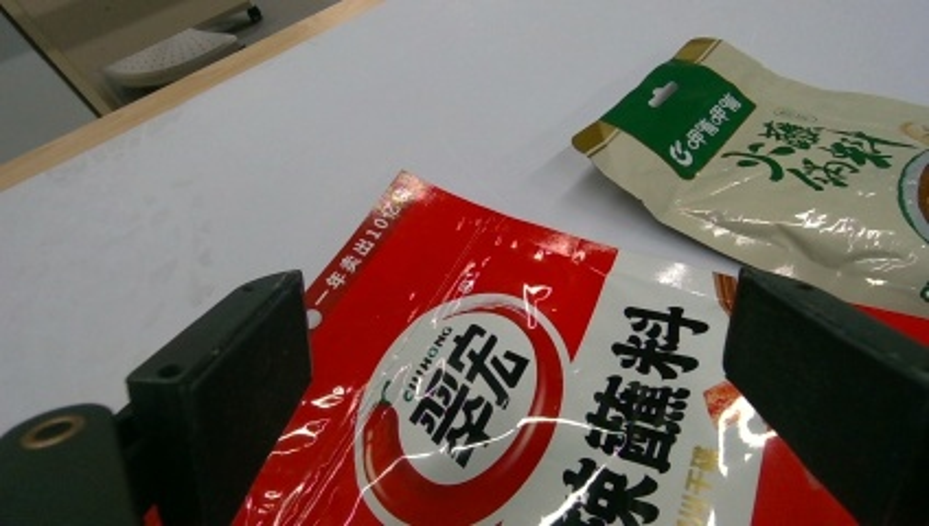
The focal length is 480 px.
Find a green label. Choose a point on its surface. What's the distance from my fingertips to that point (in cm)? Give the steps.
Where the fingertips would meet: pixel (505, 294), depth ≈ 11.4 cm
Green label: pixel (684, 110), depth ≈ 22.2 cm
Forward = object depth - fingertip depth = 22.2 - 11.4 = 10.8 cm
Right of the fingertips ≈ 9.3 cm
Down from the fingertips ≈ -7.9 cm
Total distance = √(forward² + right² + down²) = √(10.8² + 9.3² + (-7.9)²) = 16.3 cm
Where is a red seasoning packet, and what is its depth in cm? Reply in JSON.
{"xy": [520, 399], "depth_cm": 15.4}
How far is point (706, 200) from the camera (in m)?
0.192
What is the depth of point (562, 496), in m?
0.135
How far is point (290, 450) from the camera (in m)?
0.154
